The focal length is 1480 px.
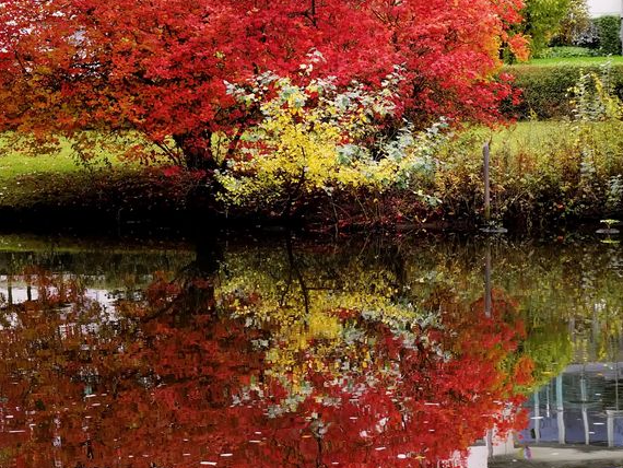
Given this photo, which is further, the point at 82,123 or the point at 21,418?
the point at 82,123

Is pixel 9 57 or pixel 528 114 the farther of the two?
pixel 528 114

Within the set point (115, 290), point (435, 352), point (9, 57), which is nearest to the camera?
point (435, 352)

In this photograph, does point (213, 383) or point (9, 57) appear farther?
point (9, 57)

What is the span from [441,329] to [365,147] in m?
7.03

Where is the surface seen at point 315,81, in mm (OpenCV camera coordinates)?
(53, -2128, 20610)

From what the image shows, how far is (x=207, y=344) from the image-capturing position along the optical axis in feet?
47.5

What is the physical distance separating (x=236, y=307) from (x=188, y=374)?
336 centimetres

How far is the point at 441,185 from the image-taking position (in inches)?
882

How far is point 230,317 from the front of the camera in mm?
15923

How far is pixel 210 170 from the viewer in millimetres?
23402

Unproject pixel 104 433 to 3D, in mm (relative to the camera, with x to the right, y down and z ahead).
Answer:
(-1587, 1530, 11286)

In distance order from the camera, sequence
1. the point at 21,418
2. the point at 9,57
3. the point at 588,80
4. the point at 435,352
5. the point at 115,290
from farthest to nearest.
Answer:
the point at 588,80
the point at 9,57
the point at 115,290
the point at 435,352
the point at 21,418

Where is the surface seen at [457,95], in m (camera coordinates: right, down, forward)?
(2.22, -2.11, 22.62)

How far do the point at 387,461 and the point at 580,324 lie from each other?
586 centimetres

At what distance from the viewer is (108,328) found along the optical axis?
15418 mm

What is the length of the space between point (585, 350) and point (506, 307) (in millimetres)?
2195

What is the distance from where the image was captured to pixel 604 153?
22.4 meters

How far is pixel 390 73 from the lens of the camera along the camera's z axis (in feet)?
70.8

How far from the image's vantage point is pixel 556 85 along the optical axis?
3093 centimetres

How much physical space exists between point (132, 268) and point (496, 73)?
40.7 feet

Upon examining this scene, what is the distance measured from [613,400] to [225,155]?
37.5 ft

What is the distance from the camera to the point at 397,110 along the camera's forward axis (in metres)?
21.9
